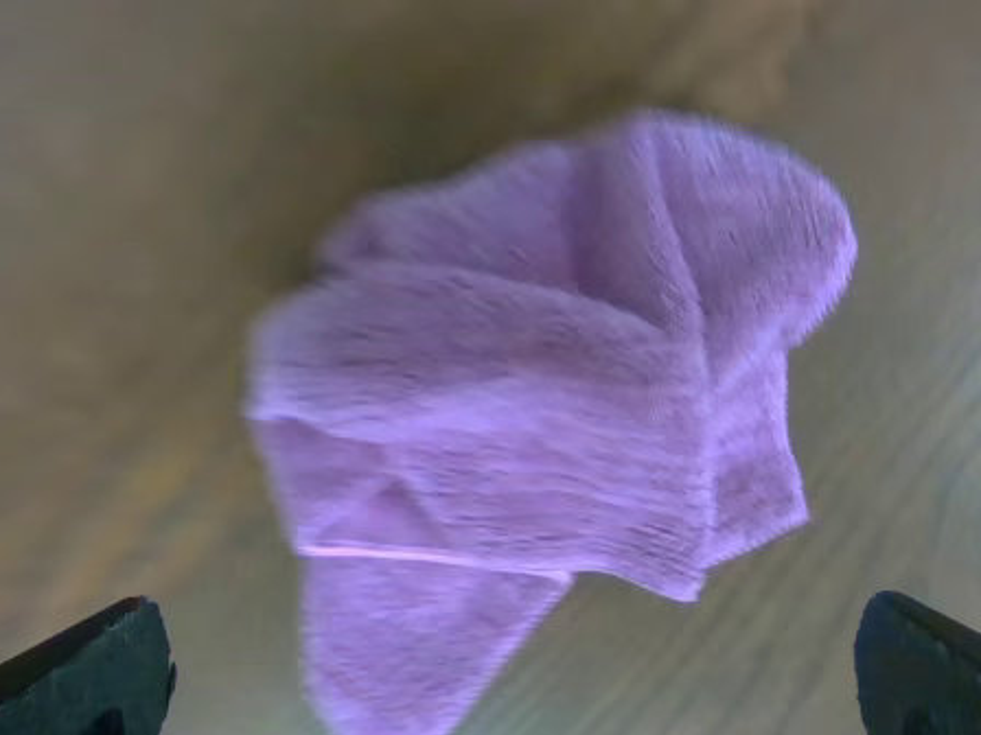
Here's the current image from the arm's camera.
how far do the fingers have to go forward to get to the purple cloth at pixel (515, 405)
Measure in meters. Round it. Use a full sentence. Depth-wise, along the approach, the purple cloth lies in front of the fingers by 0.10 m.
